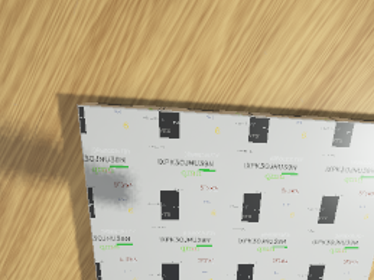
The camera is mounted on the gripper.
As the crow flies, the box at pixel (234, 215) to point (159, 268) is 75 mm.
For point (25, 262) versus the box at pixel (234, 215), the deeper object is point (25, 262).
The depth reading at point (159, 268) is 255 mm.
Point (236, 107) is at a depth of 256 mm.
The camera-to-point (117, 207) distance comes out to 247 mm.
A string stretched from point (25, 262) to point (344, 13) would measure 310 mm.
